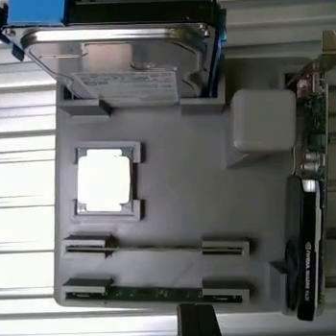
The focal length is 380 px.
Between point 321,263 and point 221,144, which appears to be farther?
point 221,144

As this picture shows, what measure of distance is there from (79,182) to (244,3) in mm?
208

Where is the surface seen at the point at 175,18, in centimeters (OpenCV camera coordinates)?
(0.3, -6.7, 17.0)

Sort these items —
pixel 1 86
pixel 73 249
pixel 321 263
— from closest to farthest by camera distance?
pixel 321 263 < pixel 73 249 < pixel 1 86

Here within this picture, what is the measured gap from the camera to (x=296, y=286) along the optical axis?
24.2 cm

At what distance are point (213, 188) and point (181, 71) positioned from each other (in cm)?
11.9

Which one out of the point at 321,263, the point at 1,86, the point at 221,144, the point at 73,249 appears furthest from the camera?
the point at 1,86

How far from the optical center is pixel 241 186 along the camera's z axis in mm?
310

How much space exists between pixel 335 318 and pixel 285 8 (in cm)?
26.3

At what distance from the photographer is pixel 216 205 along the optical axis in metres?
0.310

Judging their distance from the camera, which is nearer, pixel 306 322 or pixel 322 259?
pixel 322 259

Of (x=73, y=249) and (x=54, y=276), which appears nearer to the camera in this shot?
(x=73, y=249)

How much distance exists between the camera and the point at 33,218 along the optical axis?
325 mm

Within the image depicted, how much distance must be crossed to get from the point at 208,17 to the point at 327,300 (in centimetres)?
25.2

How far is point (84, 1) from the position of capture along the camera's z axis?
17.3 cm

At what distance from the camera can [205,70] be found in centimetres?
23.1

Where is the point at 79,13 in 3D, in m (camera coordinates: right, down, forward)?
(-0.041, -0.071, 0.172)

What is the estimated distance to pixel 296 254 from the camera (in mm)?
243

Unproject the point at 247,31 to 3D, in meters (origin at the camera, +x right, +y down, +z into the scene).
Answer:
(0.068, -0.117, 0.325)

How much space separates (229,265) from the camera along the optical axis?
306 mm

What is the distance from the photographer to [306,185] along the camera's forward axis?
0.788 ft

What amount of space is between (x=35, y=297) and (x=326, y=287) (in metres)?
0.245

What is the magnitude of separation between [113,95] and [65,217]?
11.4 centimetres
